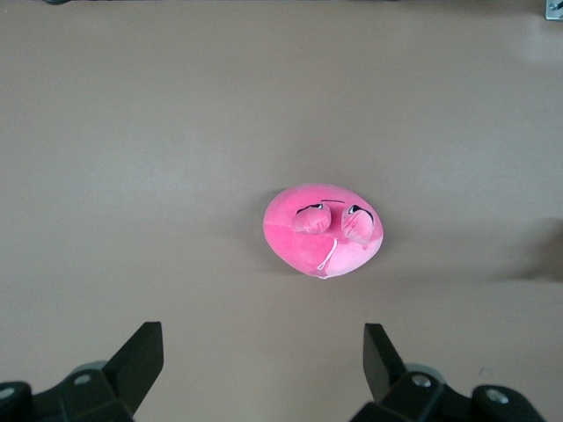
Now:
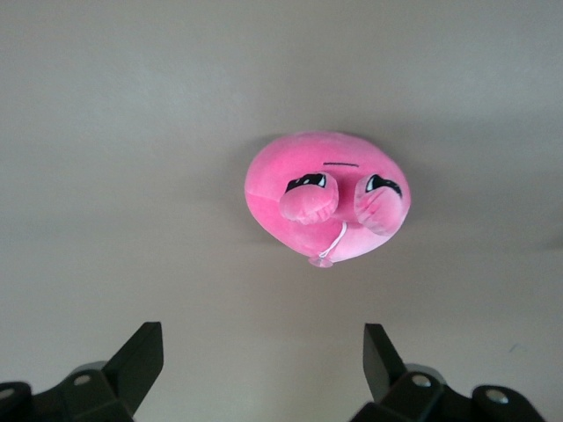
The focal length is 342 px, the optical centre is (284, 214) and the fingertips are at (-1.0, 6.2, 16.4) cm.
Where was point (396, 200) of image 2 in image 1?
[368, 218]
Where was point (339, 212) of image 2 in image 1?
[331, 231]
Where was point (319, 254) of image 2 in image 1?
[317, 267]
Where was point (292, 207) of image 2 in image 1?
[300, 220]
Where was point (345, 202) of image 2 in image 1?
[335, 225]
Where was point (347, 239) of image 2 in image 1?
[338, 253]
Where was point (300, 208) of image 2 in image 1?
[306, 220]
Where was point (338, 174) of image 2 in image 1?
[330, 206]
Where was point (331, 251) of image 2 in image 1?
[326, 263]
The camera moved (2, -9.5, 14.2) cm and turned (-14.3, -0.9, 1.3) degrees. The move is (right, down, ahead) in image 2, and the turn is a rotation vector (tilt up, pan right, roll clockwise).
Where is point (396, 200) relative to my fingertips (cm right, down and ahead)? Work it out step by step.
In image 1: (368, 218)
Lens distortion: small
With the camera's turn undone = (368, 218) rotated by (14.3, 0.9, -1.3) degrees = (375, 129)
Parallax in y = 129 - 200 = -71 px
Pixels from centre = 129 - 214 = -85 px
Depth = (focal length * move down - pixels from centre * move ahead) / parallax = (342 * (-9.5) - (-85) * 14.2) / (-71) = (-3249 - (-1207)) / (-71) = -2042 / (-71) = 28.8 cm
Right of the camera = (x - centre x) * depth / focal length = (396 - 284) * 28.8 / 342 = 9.4 cm
Down from the camera = (y - centre y) * depth / focal length = (200 - 214) * 28.8 / 342 = -1.2 cm
Offset = (right, down, depth) - fingertips = (9.4, -1.2, 28.8) - (-1.0, 6.2, 16.4) = (10.4, -7.4, 12.4) cm
Between the fingers? no
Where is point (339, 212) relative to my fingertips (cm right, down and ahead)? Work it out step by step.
In image 1: (331, 231)
Lens distortion: small
With the camera's turn undone = (331, 231) rotated by (14.3, 0.9, -1.3) degrees = (337, 143)
Parallax in y = 143 - 212 = -69 px
Pixels from centre = 143 - 214 = -71 px
Depth = (focal length * move down - pixels from centre * move ahead) / parallax = (342 * (-9.5) - (-71) * 14.2) / (-69) = (-3249 - (-1008.2)) / (-69) = -2240.8 / (-69) = 32.5 cm
Right of the camera = (x - centre x) * depth / focal length = (339 - 284) * 32.5 / 342 = 5.2 cm
Down from the camera = (y - centre y) * depth / focal length = (212 - 214) * 32.5 / 342 = -0.2 cm
Offset = (right, down, depth) - fingertips = (5.2, -0.2, 32.5) - (-1.0, 6.2, 16.4) = (6.2, -6.4, 16.1) cm
Between the fingers? no
